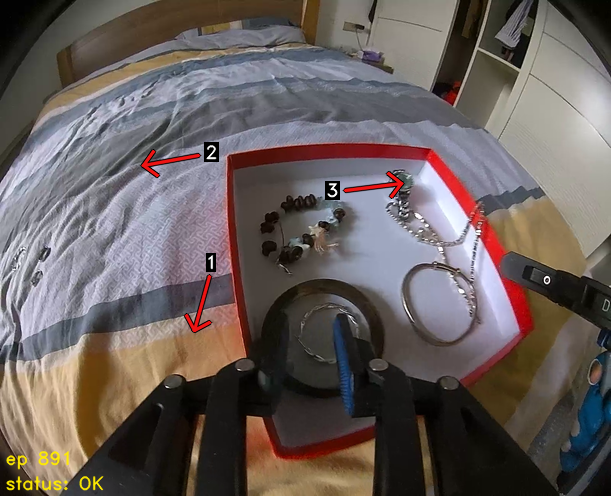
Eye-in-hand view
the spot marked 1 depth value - 130 millimetres
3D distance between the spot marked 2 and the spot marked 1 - 216 millimetres
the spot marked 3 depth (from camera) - 199 millimetres
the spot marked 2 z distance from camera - 210 millimetres
